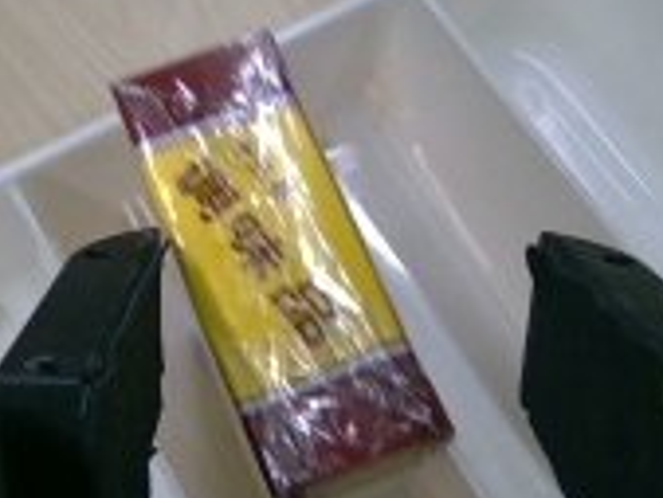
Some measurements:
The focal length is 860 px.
The spot at (9,147) is more remote from the camera than the spot at (103,343) by 6.7 inches.
The spot at (511,217) is more remote from the camera than the spot at (547,350) by 5.6 inches.
The spot at (492,205) is more remote from the camera than the spot at (131,374) by 6.3 inches.
From the lens, the spot at (433,339) is about 8.9 inches away.
Straight-line distance, the spot at (131,374) to the spot at (9,147): 7.3 inches.
